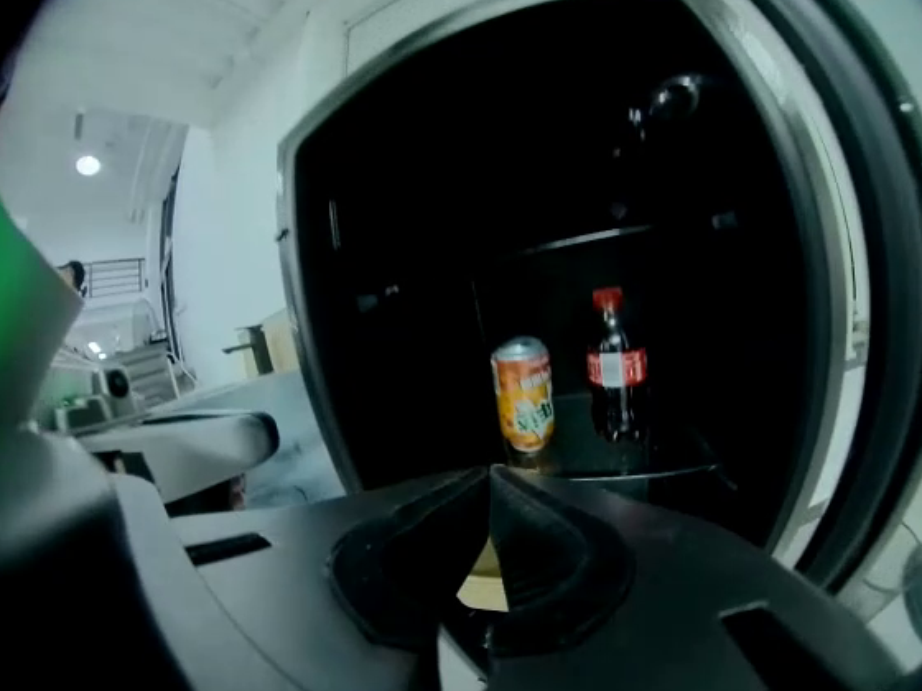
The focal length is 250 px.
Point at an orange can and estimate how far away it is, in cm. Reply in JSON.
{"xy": [521, 394], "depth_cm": 25.5}
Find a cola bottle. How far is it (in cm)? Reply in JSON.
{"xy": [614, 366], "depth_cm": 22.5}
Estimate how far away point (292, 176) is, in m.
0.163
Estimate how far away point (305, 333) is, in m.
0.181
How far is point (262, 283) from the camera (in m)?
0.790
